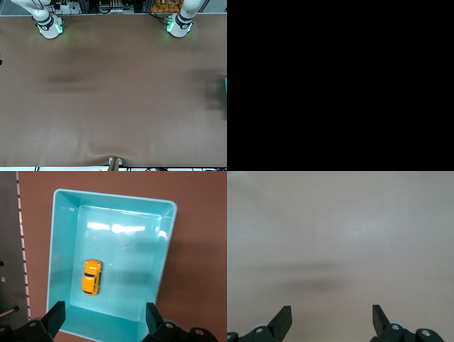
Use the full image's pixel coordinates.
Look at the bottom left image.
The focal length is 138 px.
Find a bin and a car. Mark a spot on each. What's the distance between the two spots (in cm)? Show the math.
Bin: pixel (113, 197), depth ~ 26.7 cm
Car: pixel (92, 277), depth ~ 36.3 cm
Difference across the image ~ 17.7 cm
Depth difference = 36.3 - 26.7 = 9.6 cm
Distance = sqrt(difference across the image**2 + depth difference**2) = sqrt(17.7**2 + 9.6**2) = 20.1 cm
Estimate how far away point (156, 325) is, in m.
0.115
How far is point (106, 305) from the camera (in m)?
0.409
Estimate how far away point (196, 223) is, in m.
0.330
